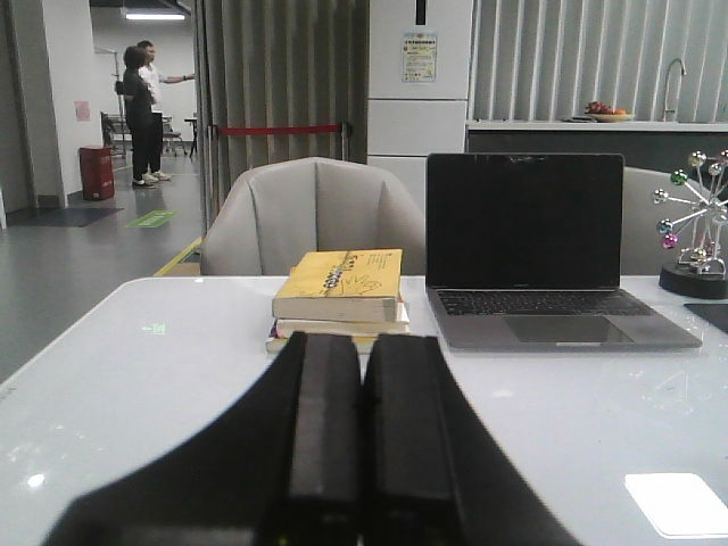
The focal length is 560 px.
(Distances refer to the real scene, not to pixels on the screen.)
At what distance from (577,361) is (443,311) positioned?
0.610ft

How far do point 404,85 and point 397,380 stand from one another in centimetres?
316.7

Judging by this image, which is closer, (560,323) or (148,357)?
(148,357)

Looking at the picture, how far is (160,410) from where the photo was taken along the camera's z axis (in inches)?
20.83

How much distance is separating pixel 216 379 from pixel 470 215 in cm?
44.6

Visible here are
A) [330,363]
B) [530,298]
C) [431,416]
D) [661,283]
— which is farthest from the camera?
[661,283]

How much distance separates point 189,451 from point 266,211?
1.106 meters

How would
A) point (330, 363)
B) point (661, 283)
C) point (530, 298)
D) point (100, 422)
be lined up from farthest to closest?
1. point (661, 283)
2. point (530, 298)
3. point (100, 422)
4. point (330, 363)

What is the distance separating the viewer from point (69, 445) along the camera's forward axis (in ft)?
1.555

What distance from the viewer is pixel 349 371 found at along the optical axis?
10.6 cm

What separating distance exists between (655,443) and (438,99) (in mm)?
2816

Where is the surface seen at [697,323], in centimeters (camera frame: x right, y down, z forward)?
(44.4, 10.1, 75.0)

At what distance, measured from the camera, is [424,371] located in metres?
0.100

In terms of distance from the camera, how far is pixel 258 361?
24.79 inches

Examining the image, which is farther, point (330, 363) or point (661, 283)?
point (661, 283)

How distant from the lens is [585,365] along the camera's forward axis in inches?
24.64

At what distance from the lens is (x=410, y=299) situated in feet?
2.708

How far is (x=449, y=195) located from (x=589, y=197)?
212 mm

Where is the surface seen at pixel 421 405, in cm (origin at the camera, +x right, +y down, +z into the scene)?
(0.9, 2.5, 8.9)

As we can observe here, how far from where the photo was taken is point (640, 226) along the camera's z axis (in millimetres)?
1103

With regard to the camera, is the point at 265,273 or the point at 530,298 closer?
the point at 530,298

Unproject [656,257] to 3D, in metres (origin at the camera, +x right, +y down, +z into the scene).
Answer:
(0.554, 0.019, 1.067)

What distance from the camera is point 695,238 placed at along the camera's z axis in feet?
2.922
